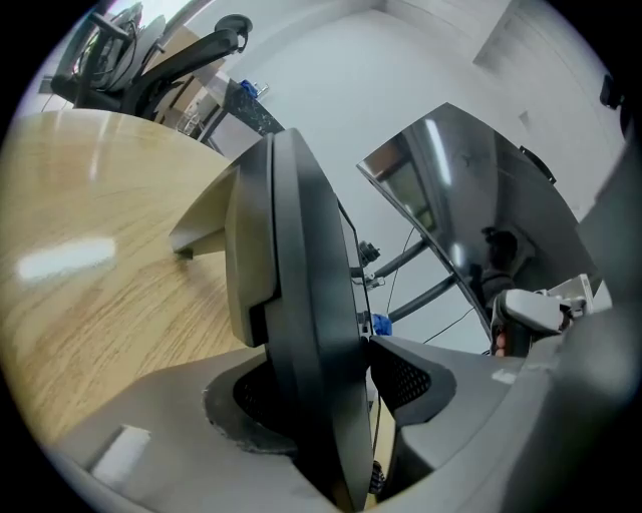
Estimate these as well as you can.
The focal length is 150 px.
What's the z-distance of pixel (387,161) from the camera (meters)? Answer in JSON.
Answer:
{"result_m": 0.574}
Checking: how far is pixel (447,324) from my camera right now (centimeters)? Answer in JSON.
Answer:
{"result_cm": 66.5}
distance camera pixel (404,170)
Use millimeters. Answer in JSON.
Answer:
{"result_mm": 538}
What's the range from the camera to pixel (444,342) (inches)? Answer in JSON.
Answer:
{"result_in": 26.0}
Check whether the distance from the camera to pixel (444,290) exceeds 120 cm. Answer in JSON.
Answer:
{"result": false}
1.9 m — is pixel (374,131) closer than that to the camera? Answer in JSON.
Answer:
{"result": true}
